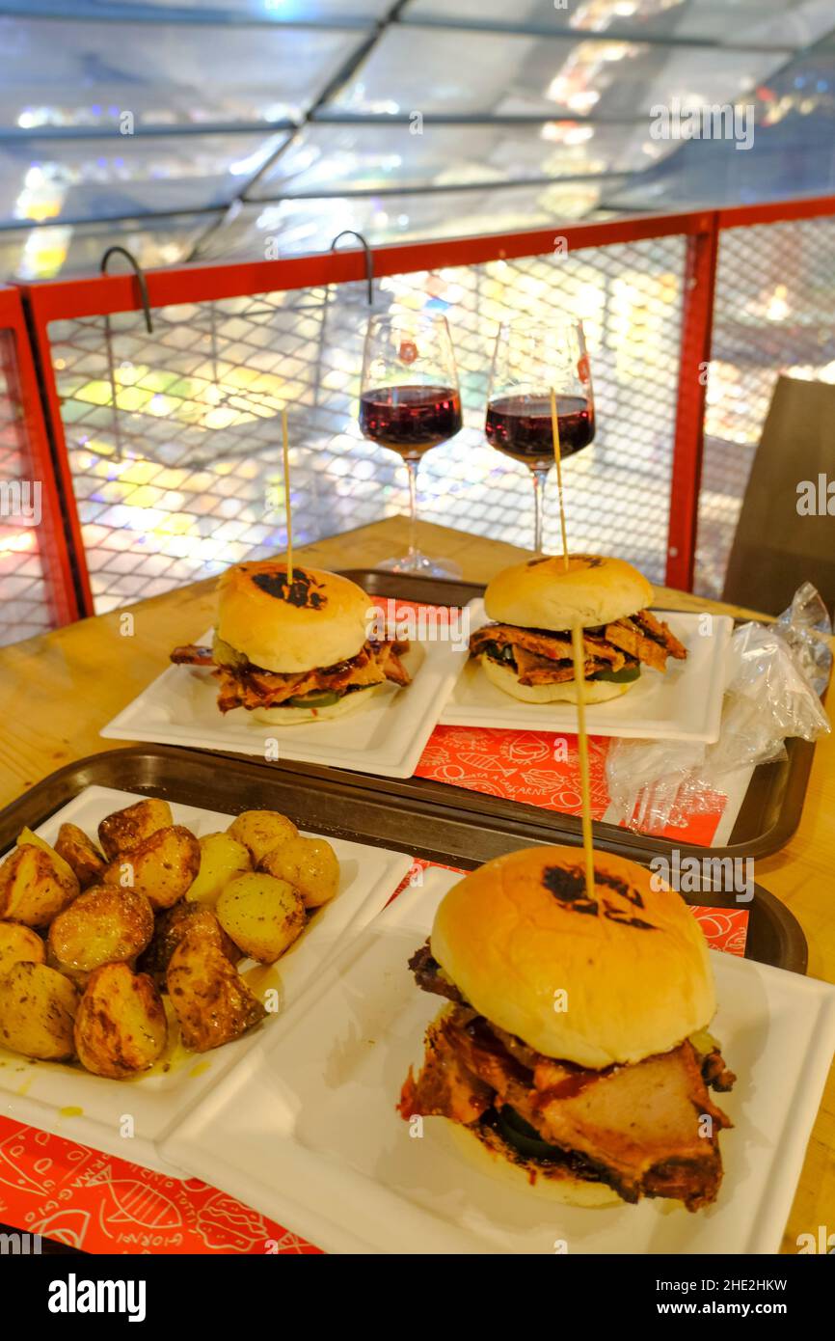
What is the length of the sesame-free burger bun at x=576, y=956 at its widest or tallest, whichever is longer, in inches? Format: JSON
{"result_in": 4.1}

Looking at the pulled pork sandwich at x=576, y=1030, how wide is it, in inches? Format: JSON
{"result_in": 4.8}

Is the wine glass at x=411, y=405 or is the white rectangular plate at x=305, y=742 the farther one from the camera? Format: JSON
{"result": "wine glass"}

